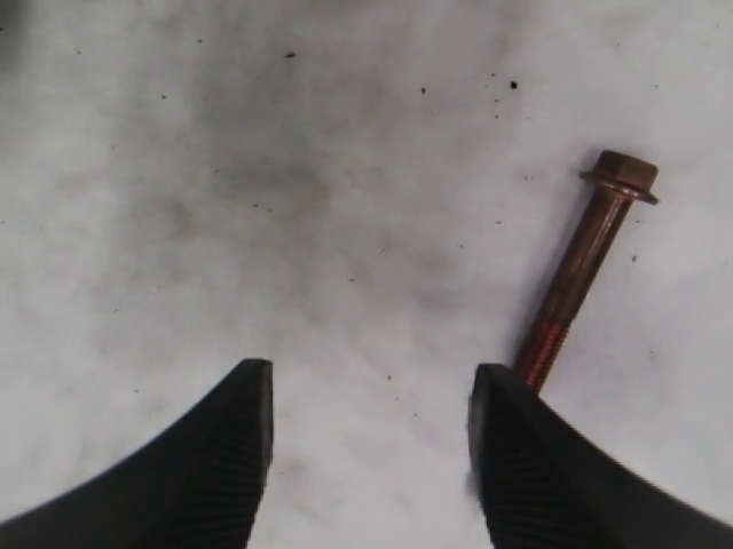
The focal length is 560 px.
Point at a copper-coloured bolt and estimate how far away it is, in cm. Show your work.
Pixel: (585, 264)
Endpoints: (518, 349), (636, 159)
Size in pixels = sqrt((636 - 518)**2 + (349 - 159)**2) = 224 px
Actual size ~ 6.1 cm
Distance from the camera = focal length * actual size / size in pixels = 560 * 6.1 / 224 = 15.2 cm
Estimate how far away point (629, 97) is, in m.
0.152
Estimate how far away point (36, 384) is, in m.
0.181
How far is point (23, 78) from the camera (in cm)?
16.7
